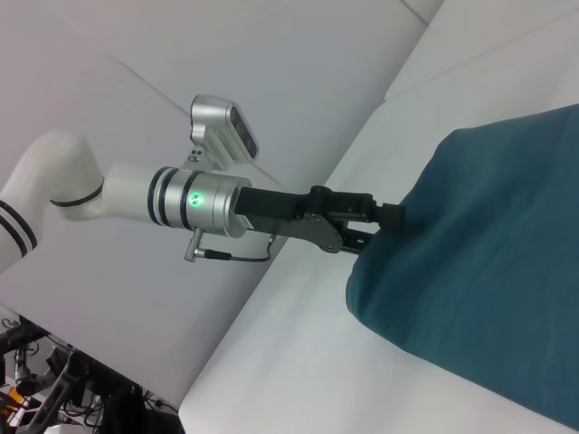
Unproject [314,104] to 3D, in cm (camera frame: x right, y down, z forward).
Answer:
(3.4, -20.1, 95.7)

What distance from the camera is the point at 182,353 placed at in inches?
33.87

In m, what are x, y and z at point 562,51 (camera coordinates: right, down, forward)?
(0.247, -0.156, 0.510)

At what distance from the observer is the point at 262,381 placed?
615 millimetres

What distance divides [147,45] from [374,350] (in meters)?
0.641

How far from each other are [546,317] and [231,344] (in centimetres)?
55.3

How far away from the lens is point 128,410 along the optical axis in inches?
64.77

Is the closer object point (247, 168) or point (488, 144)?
point (488, 144)

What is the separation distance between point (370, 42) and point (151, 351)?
2.106ft

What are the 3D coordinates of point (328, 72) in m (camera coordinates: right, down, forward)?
(0.060, -0.257, 0.962)

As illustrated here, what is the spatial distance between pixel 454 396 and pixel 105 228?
2.107ft

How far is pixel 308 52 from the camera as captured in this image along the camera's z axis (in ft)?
3.116

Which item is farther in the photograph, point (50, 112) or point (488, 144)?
point (50, 112)

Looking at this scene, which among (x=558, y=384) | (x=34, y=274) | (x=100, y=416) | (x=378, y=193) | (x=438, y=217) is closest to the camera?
(x=558, y=384)

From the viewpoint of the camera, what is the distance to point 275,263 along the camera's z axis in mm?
864

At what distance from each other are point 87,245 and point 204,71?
0.334 metres

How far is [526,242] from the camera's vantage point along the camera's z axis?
37.8cm

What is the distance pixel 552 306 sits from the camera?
0.316m

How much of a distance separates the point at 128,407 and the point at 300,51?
1209 mm

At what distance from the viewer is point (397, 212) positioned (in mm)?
467

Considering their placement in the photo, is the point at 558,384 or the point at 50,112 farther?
the point at 50,112

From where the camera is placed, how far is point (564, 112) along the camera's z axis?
0.429 meters

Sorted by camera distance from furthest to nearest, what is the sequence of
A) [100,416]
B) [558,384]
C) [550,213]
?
[100,416], [550,213], [558,384]
